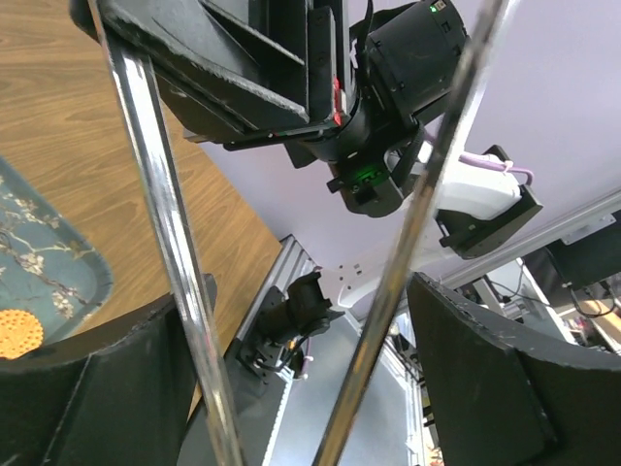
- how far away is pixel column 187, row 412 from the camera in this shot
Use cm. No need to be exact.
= 12
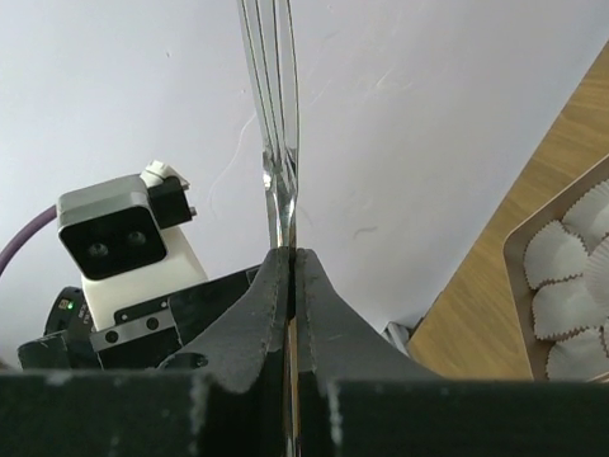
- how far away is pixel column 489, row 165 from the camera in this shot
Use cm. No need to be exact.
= 67
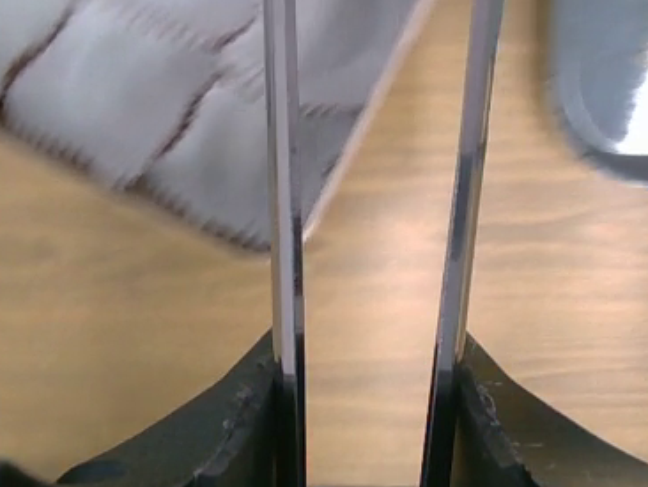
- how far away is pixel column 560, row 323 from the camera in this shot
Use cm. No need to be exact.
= 32
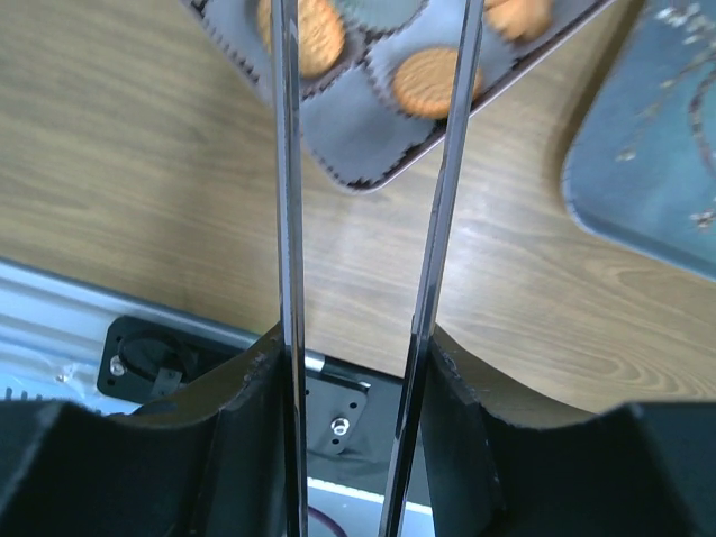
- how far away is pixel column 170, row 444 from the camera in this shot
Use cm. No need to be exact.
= 5
